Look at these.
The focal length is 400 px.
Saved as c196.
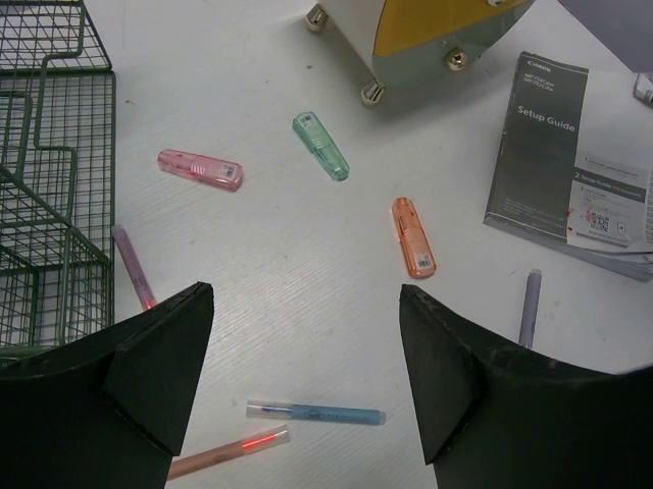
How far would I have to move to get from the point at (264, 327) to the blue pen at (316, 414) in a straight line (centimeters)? The distance of the point at (264, 327) from the blue pen at (316, 414) is about 8.7cm.
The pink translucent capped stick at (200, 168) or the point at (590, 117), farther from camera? Of the pair the pink translucent capped stick at (200, 168) and the point at (590, 117), the one farther out is the point at (590, 117).
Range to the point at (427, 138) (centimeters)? The distance between the camera and the point at (427, 138) comes out to 45.7cm.
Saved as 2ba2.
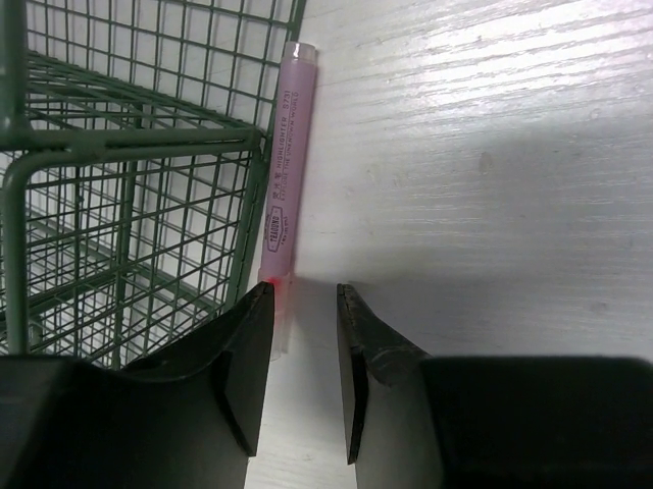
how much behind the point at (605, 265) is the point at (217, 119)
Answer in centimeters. The camera's distance to the point at (217, 119) is greater than its distance to the point at (605, 265) by 2.5cm.
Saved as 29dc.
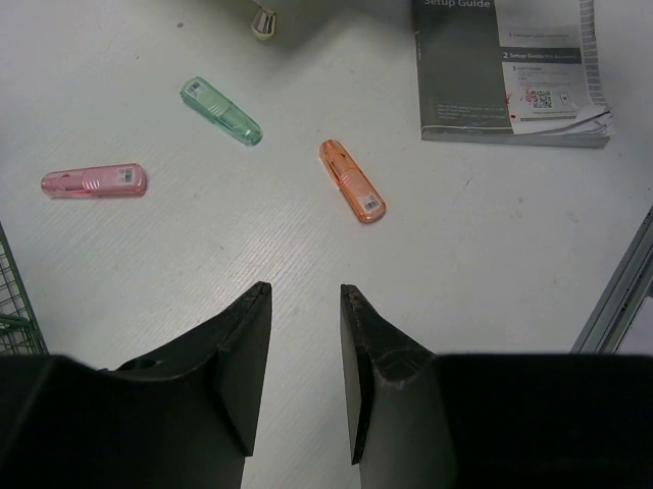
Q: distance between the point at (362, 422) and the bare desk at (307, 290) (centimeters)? The point at (362, 422) and the bare desk at (307, 290) sit about 25.1cm from each other.
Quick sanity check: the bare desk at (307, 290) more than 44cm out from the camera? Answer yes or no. No.
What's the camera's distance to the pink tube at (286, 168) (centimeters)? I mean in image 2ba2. The distance between the camera and the pink tube at (286, 168) comes out to 14.3cm.
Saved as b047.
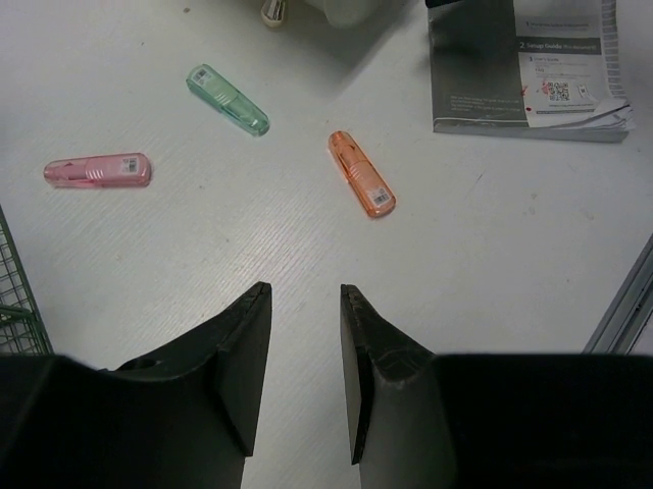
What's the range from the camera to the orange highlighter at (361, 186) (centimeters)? In this image, the depth of the orange highlighter at (361, 186) is roughly 34.4cm.
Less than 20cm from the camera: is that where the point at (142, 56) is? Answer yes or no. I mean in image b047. No.
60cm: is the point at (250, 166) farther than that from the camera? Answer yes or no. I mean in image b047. No.
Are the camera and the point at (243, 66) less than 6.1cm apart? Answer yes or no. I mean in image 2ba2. No.
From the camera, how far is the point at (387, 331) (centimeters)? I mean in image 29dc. The point at (387, 331) appears at a camera distance of 9.6cm.
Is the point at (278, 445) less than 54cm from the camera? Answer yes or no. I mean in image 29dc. Yes.
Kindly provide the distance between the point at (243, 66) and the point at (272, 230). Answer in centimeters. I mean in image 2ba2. Straight-line distance, the point at (243, 66) to the point at (272, 230): 6.0cm.
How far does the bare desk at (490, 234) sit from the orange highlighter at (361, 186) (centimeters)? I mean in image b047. The distance from the orange highlighter at (361, 186) to the bare desk at (490, 234) is 12.3cm.
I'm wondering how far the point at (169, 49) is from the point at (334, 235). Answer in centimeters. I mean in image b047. From the point at (334, 235) to the point at (169, 49) it is 23.9cm.
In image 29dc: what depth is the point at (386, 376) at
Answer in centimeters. The estimated depth of the point at (386, 376) from the camera is 6.4cm.
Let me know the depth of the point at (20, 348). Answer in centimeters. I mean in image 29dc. The photo places the point at (20, 348) at a depth of 31.1cm.
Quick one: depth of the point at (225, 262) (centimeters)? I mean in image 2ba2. The camera depth at the point at (225, 262) is 17.0cm.
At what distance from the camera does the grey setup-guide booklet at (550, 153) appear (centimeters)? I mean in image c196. The camera is separated from the grey setup-guide booklet at (550, 153) by 45.7cm.
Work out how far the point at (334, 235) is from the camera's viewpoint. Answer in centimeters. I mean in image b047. Along the camera's viewing axis, the point at (334, 235) is 34.5cm out.
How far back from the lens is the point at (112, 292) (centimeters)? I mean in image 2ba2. The depth of the point at (112, 292) is 20.4cm.
